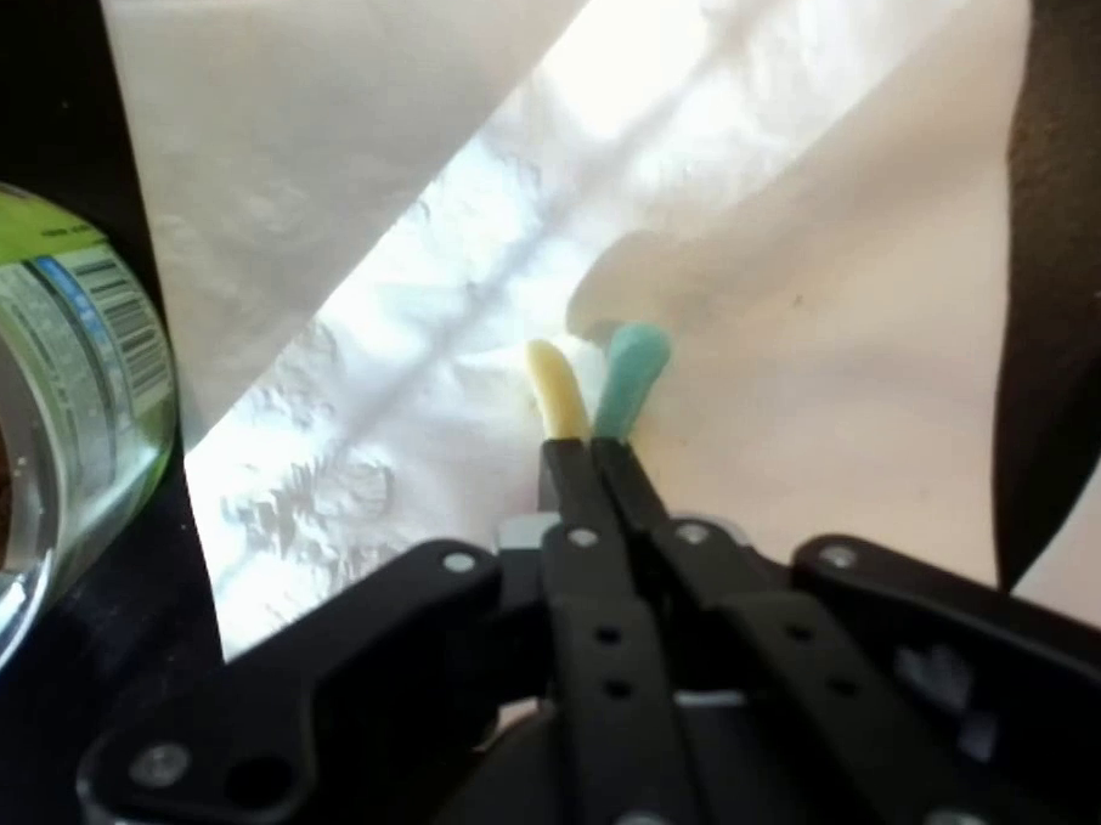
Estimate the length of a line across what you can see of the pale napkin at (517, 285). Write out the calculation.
Physical size ≈ 16.9 cm
Endpoints: (169, 318), (1006, 239)
Apparent size = √((1006 - 169)² + (318 - 239)²) = 841 px
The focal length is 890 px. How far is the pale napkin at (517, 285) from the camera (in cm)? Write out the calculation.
Distance from the camera = focal length · physical size / apparent size = 890 · 16.9 / 841 = 17.9 cm
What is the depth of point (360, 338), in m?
0.18
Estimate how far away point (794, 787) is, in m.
0.08
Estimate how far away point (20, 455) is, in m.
0.13
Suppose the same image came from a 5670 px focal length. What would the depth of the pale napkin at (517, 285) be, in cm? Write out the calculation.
Distance from the camera = focal length · physical size / apparent size = 5670 · 16.9 / 841 = 113.9 cm
